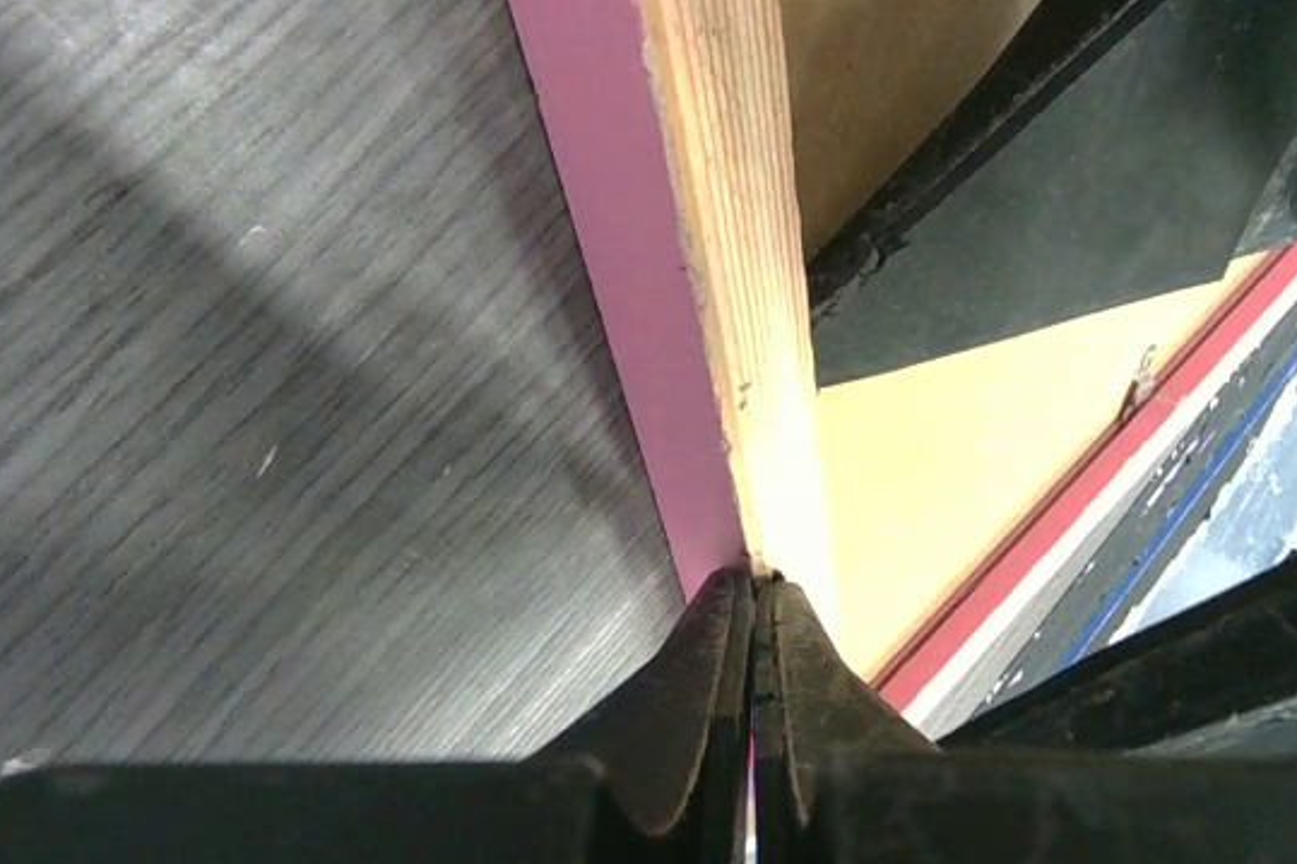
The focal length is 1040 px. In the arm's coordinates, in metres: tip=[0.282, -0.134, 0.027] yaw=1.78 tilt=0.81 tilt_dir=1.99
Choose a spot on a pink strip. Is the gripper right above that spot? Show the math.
Pink strip: pixel (573, 44)
Where the gripper would land: (664, 532)
Offset right in the picture ≈ -0.015 m
Offset up in the picture ≈ 0.079 m
Picture right, in the arm's axes = (cos(yaw), sin(yaw)) = (cos(1.78), sin(1.78)) = (-0.208, 0.978)
Picture up, in the arm's axes = (-sin(yaw), cos(yaw)) = (-0.978, -0.208)
Move = offset right × picture right + offset up × picture up = -0.015 × (-0.208, 0.978) + 0.079 × (-0.978, -0.208) = (-0.074, -0.031) m
New position = tip + move = (0.282, -0.134) + (-0.074, -0.031) = (0.208, -0.165) m
Length of the move = √((-0.074)² + (-0.031)²) = 0.080 m
Lined up (within 0.02 m)? 0.080 ≥ 0.02, so no
